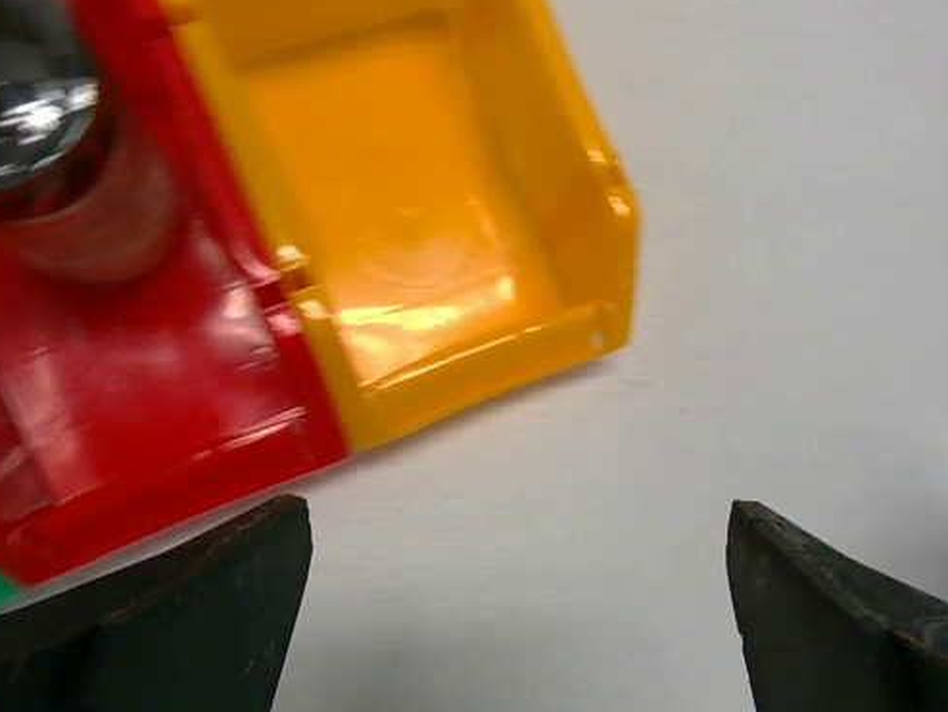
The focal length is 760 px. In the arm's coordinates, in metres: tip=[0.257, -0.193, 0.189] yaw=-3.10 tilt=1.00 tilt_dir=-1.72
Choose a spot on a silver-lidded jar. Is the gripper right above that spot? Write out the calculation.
Silver-lidded jar: at (10, 87)
Where the gripper would land: (419, 503)
Error right in the picture: about -0.116 m
Error up in the picture: about 0.105 m
Picture right, in the arm's axes = (cos(yaw), sin(yaw)) = (cos(-3.10), sin(-3.10)) = (-0.999, -0.042)
Picture up, in the arm's axes = (-sin(yaw), cos(yaw)) = (0.042, -0.999)
Move = error right * picture right + error up * picture up = -0.116 * (-0.999, -0.042) + 0.105 * (0.042, -0.999) = (0.120, -0.100) m
New position = tip + move = (0.257, -0.193) + (0.120, -0.100) = (0.377, -0.293) m
Distance to move = sqrt(0.120^2 + (-0.100)^2) = 0.156 m
Lined up (within 0.02 m)? 0.156 >= 0.02, so no
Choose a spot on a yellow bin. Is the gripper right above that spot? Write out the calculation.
Yellow bin: at (423, 231)
Where the gripper would land: (419, 503)
Error right in the picture: about -0.001 m
Error up in the picture: about 0.115 m
Picture right, in the arm's axes = (cos(yaw), sin(yaw)) = (cos(-3.10), sin(-3.10)) = (-0.999, -0.042)
Picture up, in the arm's axes = (-sin(yaw), cos(yaw)) = (0.042, -0.999)
Move = error right * picture right + error up * picture up = -0.001 * (-0.999, -0.042) + 0.115 * (0.042, -0.999) = (0.006, -0.115) m
New position = tip + move = (0.257, -0.193) + (0.006, -0.115) = (0.263, -0.308) m
Distance to move = sqrt(0.006^2 + (-0.115)^2) = 0.115 m
Lined up (within 0.02 m)? 0.115 >= 0.02, so no
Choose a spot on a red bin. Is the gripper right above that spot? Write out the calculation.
Red bin: at (133, 403)
Where the gripper would land: (419, 503)
Error right in the picture: about -0.111 m
Error up in the picture: about 0.039 m
Picture right, in the arm's axes = (cos(yaw), sin(yaw)) = (cos(-3.10), sin(-3.10)) = (-0.999, -0.042)
Picture up, in the arm's axes = (-sin(yaw), cos(yaw)) = (0.042, -0.999)
Move = error right * picture right + error up * picture up = -0.111 * (-0.999, -0.042) + 0.039 * (0.042, -0.999) = (0.113, -0.034) m
New position = tip + move = (0.257, -0.193) + (0.113, -0.034) = (0.370, -0.227) m
Distance to move = sqrt(0.113^2 + (-0.034)^2) = 0.118 m
Lined up (within 0.02 m)? 0.118 >= 0.02, so no
